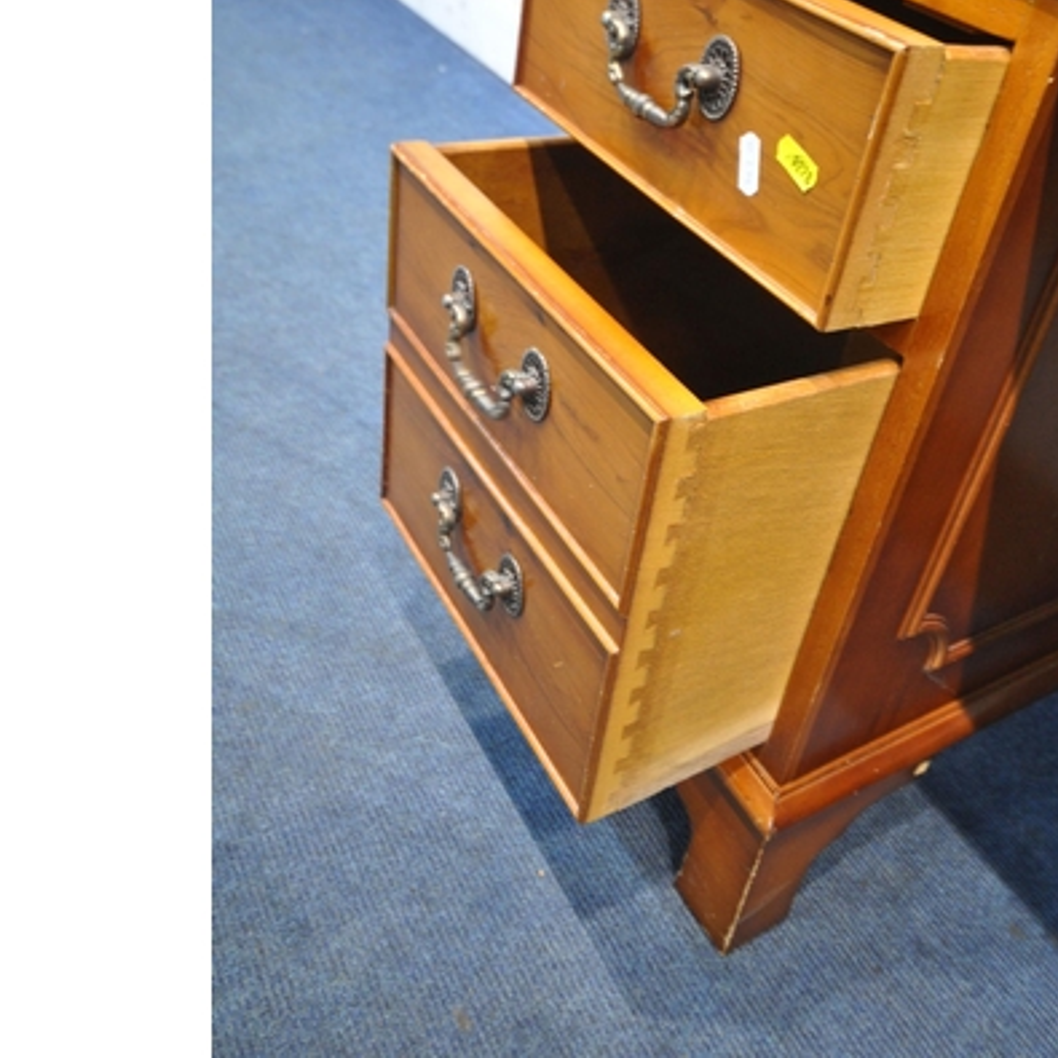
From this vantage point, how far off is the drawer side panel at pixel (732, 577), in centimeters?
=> Somewhere near 97.3cm.
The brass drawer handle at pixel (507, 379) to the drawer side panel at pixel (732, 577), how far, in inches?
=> Somewhere around 7.0in.
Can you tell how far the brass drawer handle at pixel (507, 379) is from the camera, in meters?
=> 0.988m from the camera.
